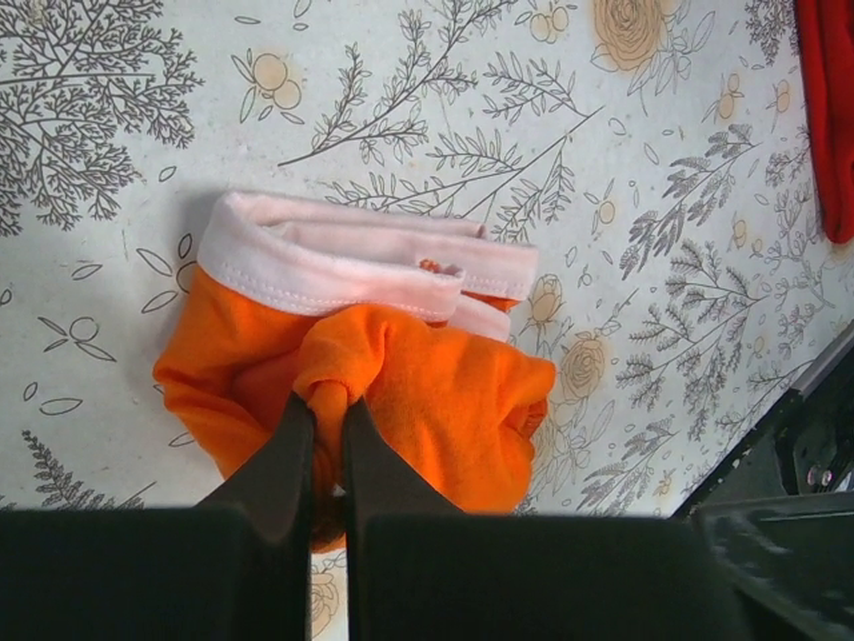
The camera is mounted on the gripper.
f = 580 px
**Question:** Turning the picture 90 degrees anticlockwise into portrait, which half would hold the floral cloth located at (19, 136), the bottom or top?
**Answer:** bottom

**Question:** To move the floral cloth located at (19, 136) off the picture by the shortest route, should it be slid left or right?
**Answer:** left

